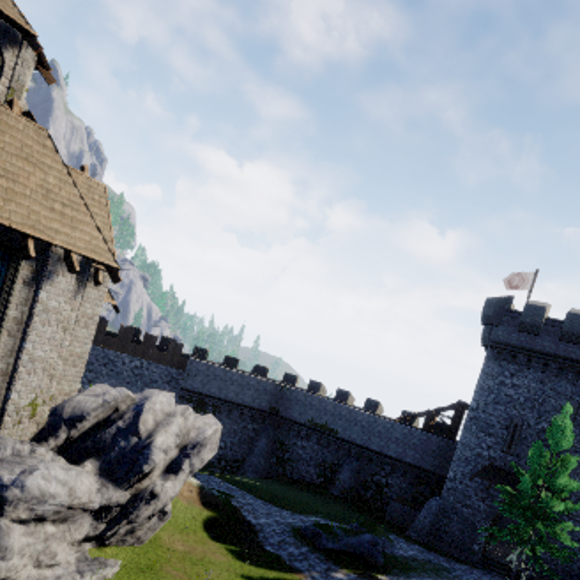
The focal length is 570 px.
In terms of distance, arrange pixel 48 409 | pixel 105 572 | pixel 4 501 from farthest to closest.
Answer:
pixel 48 409 → pixel 105 572 → pixel 4 501

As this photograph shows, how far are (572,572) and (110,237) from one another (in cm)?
3101

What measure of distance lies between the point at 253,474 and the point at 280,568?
23.0 meters

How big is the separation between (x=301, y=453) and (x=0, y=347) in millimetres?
33201

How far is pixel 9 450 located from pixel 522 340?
1186 inches

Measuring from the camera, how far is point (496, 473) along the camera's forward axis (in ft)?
111

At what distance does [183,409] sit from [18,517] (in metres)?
6.52

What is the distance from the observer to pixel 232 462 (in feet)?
155

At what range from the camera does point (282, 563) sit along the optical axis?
23664mm

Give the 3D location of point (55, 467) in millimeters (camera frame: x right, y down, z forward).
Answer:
(-6376, 4968, 15359)

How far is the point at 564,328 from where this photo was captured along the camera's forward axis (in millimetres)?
33805

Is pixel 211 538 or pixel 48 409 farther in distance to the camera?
pixel 211 538

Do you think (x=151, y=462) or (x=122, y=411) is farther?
(x=122, y=411)

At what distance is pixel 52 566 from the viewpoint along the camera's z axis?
48.9ft

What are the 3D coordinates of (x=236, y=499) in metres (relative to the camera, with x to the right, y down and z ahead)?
(-2.99, 11.90, 30.48)

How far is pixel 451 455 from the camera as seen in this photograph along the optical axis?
38.9 meters

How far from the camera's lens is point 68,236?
17184 millimetres

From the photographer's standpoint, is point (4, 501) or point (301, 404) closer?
point (4, 501)

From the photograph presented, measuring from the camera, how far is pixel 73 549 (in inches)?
644

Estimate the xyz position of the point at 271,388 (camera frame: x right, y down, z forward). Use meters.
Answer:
(-1.46, 8.69, 47.84)

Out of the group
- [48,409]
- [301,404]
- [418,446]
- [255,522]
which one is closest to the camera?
[48,409]

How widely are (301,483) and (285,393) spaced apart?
799 centimetres

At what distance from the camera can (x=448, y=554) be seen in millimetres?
33559
